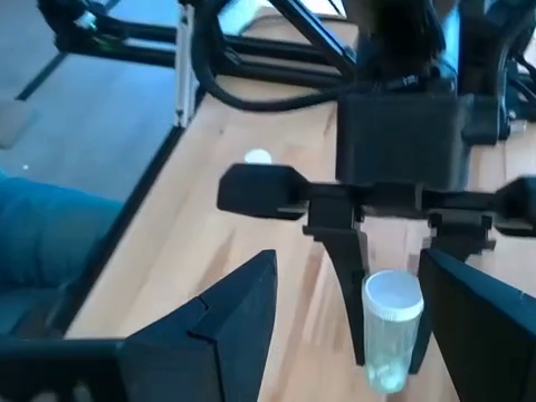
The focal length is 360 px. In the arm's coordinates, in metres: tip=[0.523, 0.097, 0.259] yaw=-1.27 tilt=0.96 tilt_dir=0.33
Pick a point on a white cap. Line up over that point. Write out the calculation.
White cap: at (393, 300)
Going straight down, the gripper lands at: (346, 386)
Gap right in the picture ≈ 0.018 m
Gap up in the picture ≈ 0.007 m
Picture right, in the arm's axes = (cos(yaw), sin(yaw)) = (cos(-1.27), sin(-1.27)) = (0.296, -0.955)
Picture up, in the arm's axes = (-sin(yaw), cos(yaw)) = (0.955, 0.296)
Move = gap right × picture right + gap up × picture up = 0.018 × (0.296, -0.955) + 0.007 × (0.955, 0.296) = (0.012, -0.015) m
Goal = tip + move = (0.523, 0.097) + (0.012, -0.015) = (0.535, 0.082) m
Distance to move = √(0.012² + (-0.015)²) = 0.019 m
Already lined up (within 0.02 m)? 0.019 < 0.02, so yes
